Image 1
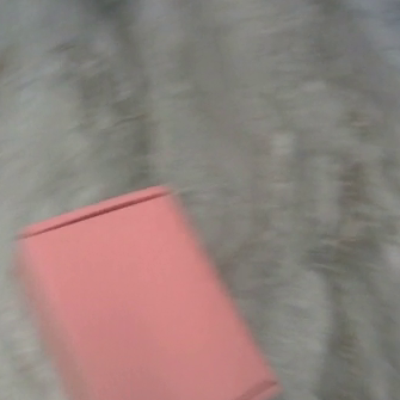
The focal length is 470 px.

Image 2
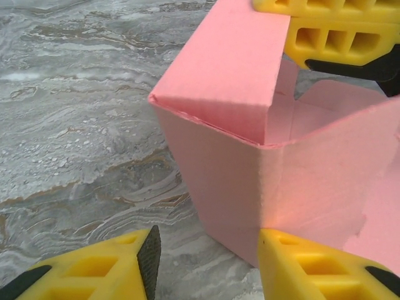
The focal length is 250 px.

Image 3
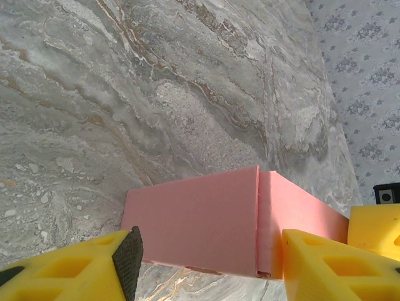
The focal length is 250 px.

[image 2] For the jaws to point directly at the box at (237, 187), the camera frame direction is up.
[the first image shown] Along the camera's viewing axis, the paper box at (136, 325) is 27 centimetres out.
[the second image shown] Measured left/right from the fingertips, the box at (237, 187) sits 1 centimetre to the right.
